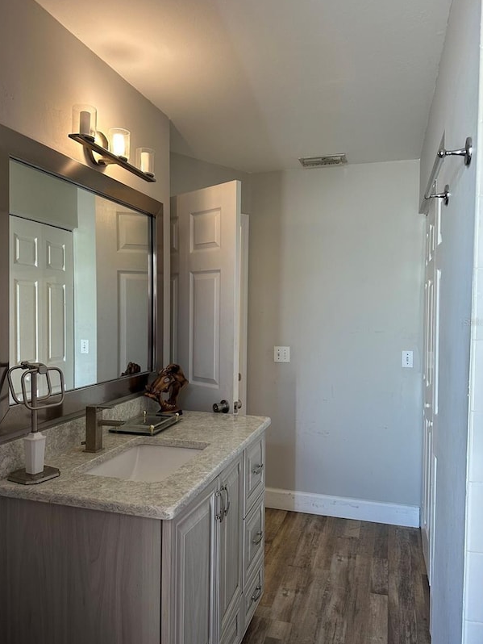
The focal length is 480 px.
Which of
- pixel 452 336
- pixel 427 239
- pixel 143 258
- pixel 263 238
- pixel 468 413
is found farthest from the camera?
pixel 263 238

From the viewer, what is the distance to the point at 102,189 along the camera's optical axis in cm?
195

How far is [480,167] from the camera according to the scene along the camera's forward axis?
1.09 m

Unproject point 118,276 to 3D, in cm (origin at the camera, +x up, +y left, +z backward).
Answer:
(20, 55, -214)

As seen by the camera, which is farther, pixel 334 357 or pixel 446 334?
pixel 334 357

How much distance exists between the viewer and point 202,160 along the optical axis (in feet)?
10.6

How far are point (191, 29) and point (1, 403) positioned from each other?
4.72 feet

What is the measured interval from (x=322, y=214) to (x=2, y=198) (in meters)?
2.26

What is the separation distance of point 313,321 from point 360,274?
1.47 feet

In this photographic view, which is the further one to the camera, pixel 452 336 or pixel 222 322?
pixel 222 322

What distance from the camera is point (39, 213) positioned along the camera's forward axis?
1638 mm

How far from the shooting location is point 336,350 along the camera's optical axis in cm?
325

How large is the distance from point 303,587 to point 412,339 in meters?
1.62

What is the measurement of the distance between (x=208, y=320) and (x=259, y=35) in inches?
50.8

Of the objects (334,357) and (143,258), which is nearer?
(143,258)

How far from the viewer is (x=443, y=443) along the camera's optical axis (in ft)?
5.41

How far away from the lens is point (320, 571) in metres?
2.56

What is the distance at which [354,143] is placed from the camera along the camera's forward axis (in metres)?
2.81

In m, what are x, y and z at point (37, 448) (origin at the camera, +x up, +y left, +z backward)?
(-0.38, 0.61, -1.43)

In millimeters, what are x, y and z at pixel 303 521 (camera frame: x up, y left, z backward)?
(-1337, -417, -3193)

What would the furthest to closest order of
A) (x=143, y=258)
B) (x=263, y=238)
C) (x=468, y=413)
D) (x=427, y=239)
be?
1. (x=263, y=238)
2. (x=427, y=239)
3. (x=143, y=258)
4. (x=468, y=413)

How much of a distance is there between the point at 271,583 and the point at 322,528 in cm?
74

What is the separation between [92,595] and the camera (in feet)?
4.40
